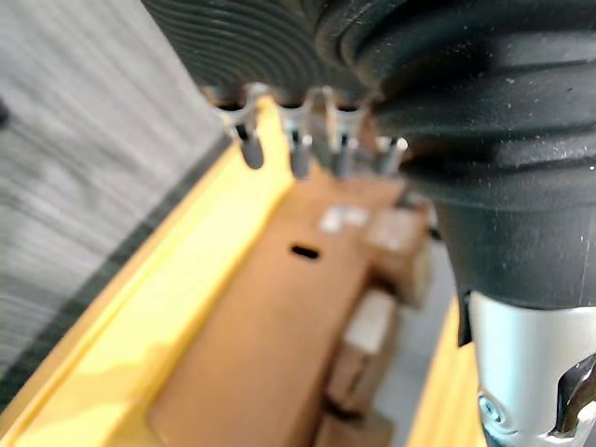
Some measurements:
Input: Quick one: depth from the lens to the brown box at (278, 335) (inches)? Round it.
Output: Estimated at 19 inches.
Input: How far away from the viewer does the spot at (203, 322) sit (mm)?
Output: 562 millimeters or so.
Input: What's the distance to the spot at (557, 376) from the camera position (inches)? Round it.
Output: It's roughly 4 inches from the lens.
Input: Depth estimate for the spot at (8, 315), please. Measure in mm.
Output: The spot at (8, 315) sits about 493 millimeters away.
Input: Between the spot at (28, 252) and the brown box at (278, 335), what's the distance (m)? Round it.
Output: It comes to 0.47 meters.
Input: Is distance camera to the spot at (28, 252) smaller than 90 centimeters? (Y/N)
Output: Y
